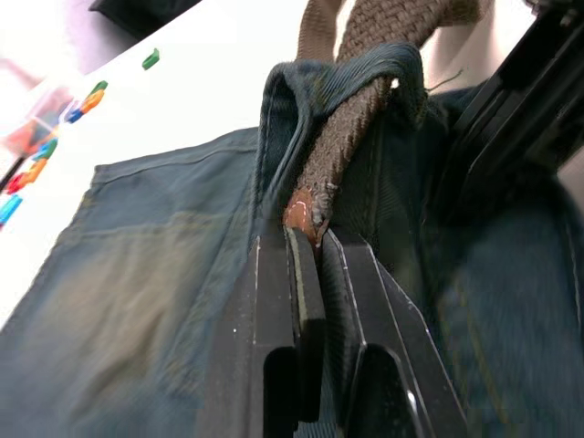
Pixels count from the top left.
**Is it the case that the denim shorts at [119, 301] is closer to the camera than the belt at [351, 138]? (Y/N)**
N

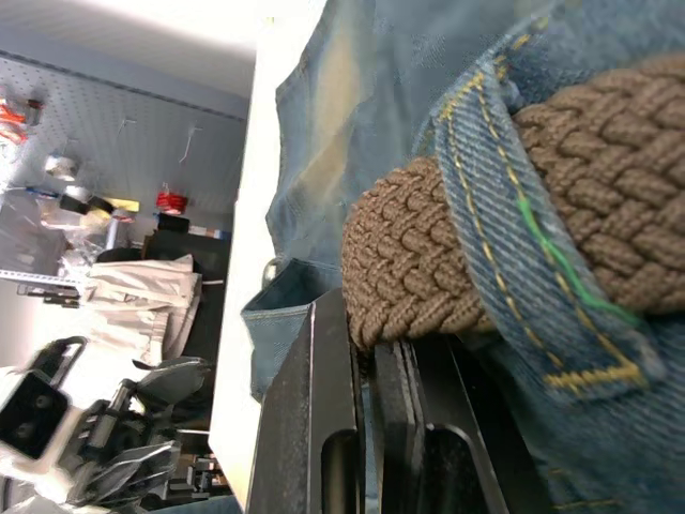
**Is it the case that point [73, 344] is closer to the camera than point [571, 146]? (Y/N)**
N

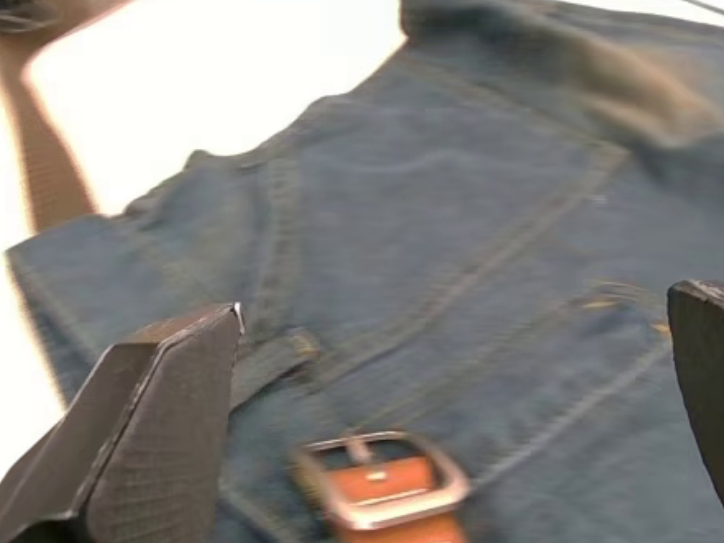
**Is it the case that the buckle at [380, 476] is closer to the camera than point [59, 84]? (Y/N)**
Y

